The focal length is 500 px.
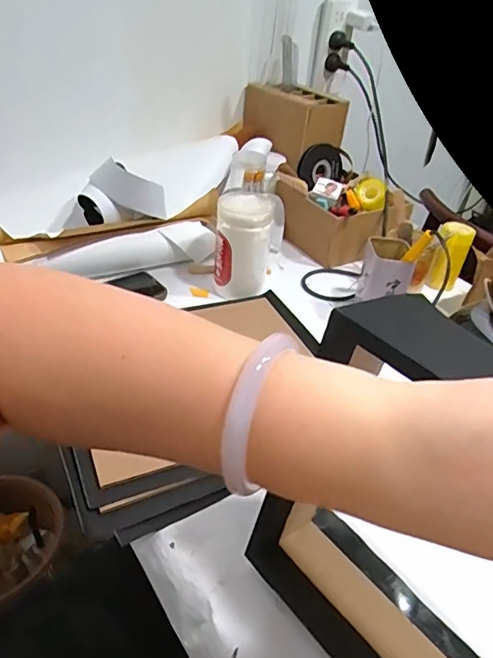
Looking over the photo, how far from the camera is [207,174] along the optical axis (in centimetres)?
95.0

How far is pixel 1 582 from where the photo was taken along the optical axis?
0.921 meters

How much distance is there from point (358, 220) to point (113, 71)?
1.510ft

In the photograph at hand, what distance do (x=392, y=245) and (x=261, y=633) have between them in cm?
54.7

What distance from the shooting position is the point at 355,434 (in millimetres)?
220

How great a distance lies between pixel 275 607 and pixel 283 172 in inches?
27.97

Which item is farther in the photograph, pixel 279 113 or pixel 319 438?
pixel 279 113

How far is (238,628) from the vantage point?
0.404m

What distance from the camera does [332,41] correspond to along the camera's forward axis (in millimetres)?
1021

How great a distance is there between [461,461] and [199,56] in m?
0.895

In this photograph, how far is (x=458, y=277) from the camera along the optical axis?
0.852m

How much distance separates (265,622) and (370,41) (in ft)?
3.444

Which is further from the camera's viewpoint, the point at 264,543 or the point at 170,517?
the point at 170,517

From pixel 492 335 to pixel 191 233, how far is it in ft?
1.536

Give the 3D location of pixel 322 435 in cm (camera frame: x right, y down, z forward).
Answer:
(3.3, 4.7, 22.2)

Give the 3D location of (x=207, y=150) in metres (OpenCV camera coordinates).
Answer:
(-0.074, -0.336, 0.940)

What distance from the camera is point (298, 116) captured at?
0.901 metres

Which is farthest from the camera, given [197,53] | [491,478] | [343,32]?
[343,32]

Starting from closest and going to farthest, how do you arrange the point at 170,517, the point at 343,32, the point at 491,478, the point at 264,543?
the point at 491,478
the point at 264,543
the point at 170,517
the point at 343,32

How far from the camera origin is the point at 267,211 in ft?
2.329

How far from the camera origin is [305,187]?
0.874 metres

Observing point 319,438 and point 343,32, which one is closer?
point 319,438

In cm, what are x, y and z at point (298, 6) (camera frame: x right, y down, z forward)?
(9.9, -61.8, 96.2)
